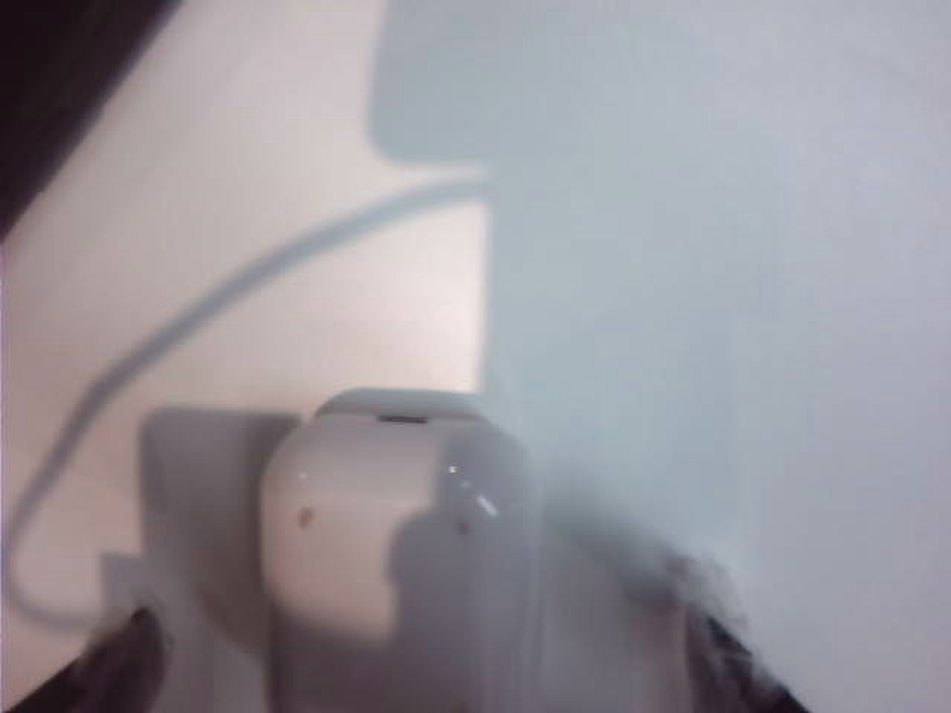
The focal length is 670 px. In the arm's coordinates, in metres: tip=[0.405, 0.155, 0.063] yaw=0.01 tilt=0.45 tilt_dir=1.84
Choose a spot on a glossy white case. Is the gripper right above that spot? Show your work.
Glossy white case: at (398, 542)
Spot straight below the gripper: (423, 611)
Error right in the picture ≈ -0.004 m
Error up in the picture ≈ 0.010 m
Picture right, in the arm's axes = (cos(yaw), sin(yaw)) = (cos(0.01), sin(0.01)) = (1.000, 0.010)
Picture up, in the arm's axes = (-sin(yaw), cos(yaw)) = (-0.010, 1.000)
Move = error right × picture right + error up × picture up = -0.004 × (1.000, 0.010) + 0.010 × (-0.010, 1.000) = (-0.004, 0.010) m
New position = tip + move = (0.405, 0.155) + (-0.004, 0.010) = (0.401, 0.165) m
Distance to move = √((-0.004)² + 0.010²) = 0.011 m
Lined up (within 0.02 m)? 0.011 < 0.02, so yes
